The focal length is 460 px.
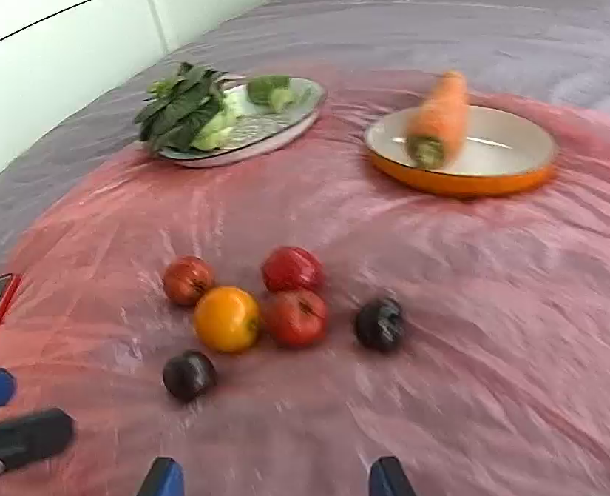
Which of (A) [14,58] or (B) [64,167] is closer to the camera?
(B) [64,167]

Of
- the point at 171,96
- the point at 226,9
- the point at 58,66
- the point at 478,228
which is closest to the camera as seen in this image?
the point at 478,228

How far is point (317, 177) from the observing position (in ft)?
1.240

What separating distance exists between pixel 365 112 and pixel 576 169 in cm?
22.2

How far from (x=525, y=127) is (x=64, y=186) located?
480mm

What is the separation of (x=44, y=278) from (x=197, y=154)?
0.670ft

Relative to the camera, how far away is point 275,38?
0.783 metres

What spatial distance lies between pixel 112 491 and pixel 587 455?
22.3 centimetres

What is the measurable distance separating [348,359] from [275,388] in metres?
0.040

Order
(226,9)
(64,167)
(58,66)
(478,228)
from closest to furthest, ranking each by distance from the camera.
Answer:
1. (478,228)
2. (64,167)
3. (58,66)
4. (226,9)

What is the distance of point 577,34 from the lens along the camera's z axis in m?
0.715

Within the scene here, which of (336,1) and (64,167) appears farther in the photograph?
(336,1)

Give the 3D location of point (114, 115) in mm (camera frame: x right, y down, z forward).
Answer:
(-270, -206, 613)

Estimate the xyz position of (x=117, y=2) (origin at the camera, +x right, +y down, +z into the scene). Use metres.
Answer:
(-0.508, -0.742, 1.107)

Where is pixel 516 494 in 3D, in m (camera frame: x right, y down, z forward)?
(0.090, 0.095, 0.153)

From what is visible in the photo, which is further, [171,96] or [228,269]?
[171,96]

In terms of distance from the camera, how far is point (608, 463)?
5.99 inches

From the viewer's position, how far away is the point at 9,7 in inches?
32.39

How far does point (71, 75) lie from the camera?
1.039 meters

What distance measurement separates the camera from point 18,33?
86.5 cm

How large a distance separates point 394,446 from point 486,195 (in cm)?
21.5

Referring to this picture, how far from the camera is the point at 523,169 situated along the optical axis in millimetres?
334

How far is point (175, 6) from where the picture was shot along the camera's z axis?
130.9 cm
